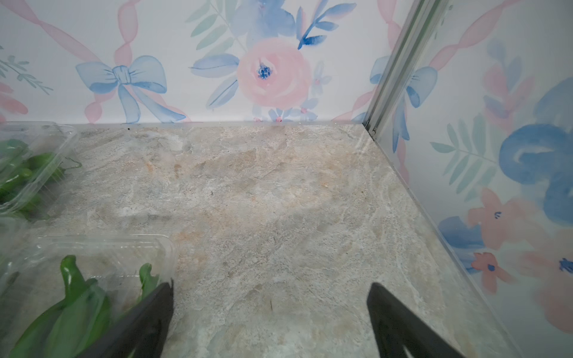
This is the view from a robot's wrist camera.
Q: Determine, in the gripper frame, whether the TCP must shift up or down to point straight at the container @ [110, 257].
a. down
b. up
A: a. down
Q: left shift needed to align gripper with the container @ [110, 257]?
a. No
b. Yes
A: b. Yes
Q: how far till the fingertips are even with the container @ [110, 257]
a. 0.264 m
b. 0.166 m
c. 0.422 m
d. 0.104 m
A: d. 0.104 m
